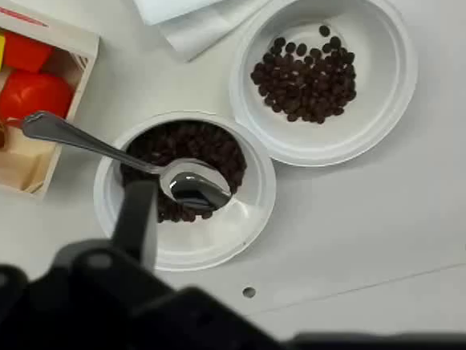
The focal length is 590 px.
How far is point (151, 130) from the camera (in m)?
0.50
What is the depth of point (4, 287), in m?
0.10
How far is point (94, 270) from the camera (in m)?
0.11
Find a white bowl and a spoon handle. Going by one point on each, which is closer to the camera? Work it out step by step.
White bowl: pixel (344, 7), depth ~ 47.8 cm
Spoon handle: pixel (45, 128), depth ~ 42.4 cm
Depths: 42.4 < 47.8
Answer: spoon handle
